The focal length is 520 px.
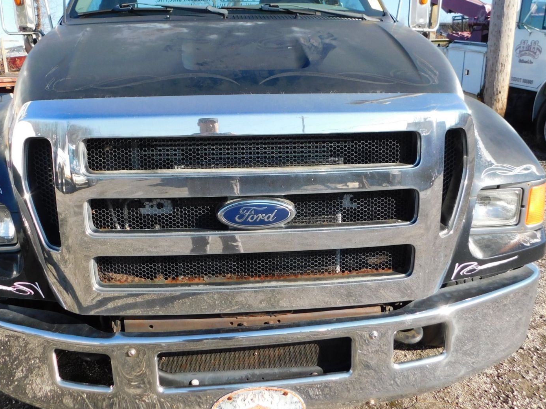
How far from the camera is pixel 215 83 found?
1.91 m

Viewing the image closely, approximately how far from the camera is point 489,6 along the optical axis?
15.4m

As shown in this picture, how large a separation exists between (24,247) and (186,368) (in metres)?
0.76

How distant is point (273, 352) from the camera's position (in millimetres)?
1997

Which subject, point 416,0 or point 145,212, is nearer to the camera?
point 145,212

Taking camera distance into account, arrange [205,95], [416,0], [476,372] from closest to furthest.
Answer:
[205,95], [476,372], [416,0]

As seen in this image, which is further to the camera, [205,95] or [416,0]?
[416,0]

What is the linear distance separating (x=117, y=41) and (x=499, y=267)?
1.98 m

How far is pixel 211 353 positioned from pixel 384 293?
2.27 ft

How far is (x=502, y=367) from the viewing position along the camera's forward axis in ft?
9.97

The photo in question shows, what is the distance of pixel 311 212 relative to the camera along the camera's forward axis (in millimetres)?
1940

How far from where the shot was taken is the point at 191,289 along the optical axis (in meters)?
1.91

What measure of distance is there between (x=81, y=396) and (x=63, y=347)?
0.20m

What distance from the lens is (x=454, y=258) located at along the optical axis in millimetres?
2116

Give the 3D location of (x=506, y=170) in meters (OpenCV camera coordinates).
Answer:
(0.96, -0.14, 2.19)

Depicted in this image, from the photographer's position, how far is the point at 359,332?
1943 mm

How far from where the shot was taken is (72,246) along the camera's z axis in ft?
5.96

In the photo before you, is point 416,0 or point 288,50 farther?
point 416,0

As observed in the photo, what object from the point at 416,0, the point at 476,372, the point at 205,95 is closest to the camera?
the point at 205,95

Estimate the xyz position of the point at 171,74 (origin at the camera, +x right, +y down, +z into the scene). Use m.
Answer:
(-0.39, -0.50, 1.97)

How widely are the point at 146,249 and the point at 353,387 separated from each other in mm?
937

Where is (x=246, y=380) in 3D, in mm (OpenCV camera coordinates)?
(-100, 648, 1957)

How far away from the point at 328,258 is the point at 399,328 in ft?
1.19
